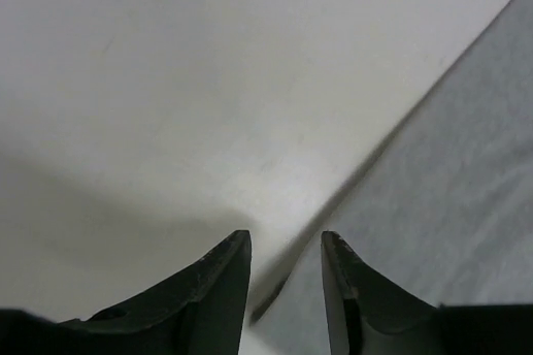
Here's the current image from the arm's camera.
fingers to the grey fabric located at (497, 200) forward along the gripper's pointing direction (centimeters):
7.7
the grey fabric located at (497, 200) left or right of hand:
right
